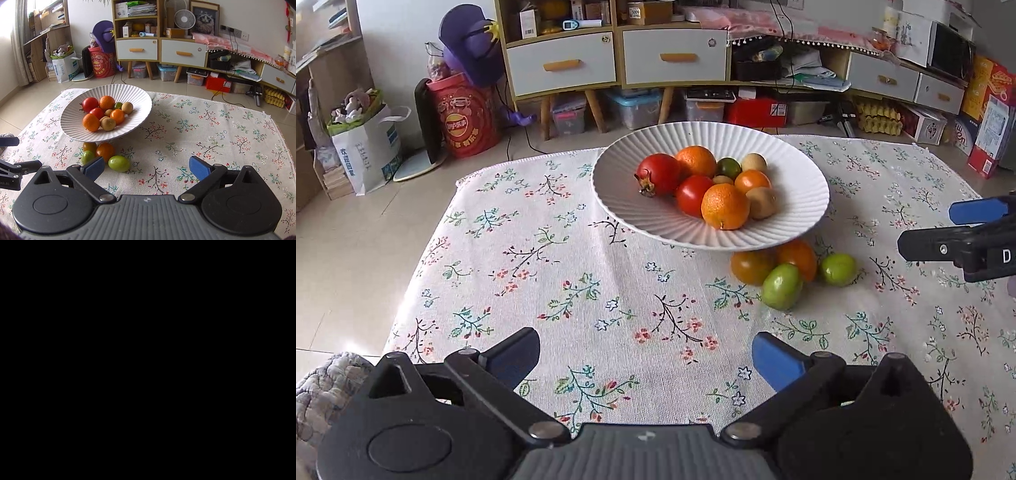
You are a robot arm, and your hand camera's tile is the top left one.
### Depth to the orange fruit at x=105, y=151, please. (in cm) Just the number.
21.8

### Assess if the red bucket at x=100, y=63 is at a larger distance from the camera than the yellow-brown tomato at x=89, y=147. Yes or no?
yes

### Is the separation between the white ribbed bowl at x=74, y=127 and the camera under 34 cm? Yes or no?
yes

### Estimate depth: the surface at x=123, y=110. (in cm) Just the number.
28.0

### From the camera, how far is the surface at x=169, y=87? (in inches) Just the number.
42.6

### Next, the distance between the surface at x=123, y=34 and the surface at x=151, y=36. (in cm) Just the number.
23.3

